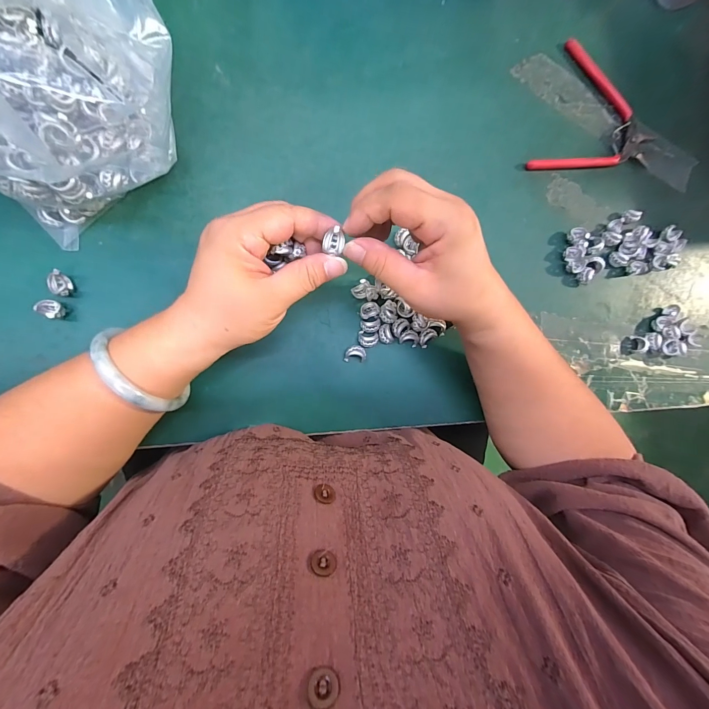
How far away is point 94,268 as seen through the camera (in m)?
0.26

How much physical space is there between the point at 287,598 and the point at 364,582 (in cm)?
3.8

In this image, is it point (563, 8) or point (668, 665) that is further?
point (563, 8)

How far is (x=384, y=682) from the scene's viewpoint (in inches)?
5.30

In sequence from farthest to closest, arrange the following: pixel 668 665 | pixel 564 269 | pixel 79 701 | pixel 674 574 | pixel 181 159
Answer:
1. pixel 564 269
2. pixel 181 159
3. pixel 674 574
4. pixel 668 665
5. pixel 79 701

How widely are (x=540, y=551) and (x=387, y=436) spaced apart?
0.12m

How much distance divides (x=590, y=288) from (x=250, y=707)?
404 mm

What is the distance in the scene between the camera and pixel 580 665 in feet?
0.46

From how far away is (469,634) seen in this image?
14.8 cm

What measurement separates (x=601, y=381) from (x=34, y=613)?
0.45 metres

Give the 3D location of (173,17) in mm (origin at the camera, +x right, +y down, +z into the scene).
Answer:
(-153, -284, 273)

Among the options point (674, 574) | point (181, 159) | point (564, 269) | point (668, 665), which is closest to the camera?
point (668, 665)

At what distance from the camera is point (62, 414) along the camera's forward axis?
19.1 cm

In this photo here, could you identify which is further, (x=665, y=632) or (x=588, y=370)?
(x=588, y=370)

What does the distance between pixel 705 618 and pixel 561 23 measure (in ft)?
1.65

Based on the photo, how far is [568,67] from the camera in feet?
1.09

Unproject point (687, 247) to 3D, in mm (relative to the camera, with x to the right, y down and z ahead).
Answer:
(353, -113, 343)

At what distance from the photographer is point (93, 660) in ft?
0.40

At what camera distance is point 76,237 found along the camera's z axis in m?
0.26

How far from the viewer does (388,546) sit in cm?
17.4

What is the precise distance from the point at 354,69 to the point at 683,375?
45.8 centimetres

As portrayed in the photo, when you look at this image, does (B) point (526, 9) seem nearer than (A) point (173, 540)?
No

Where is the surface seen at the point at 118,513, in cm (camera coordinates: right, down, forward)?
(-14.2, 9.6, 19.5)
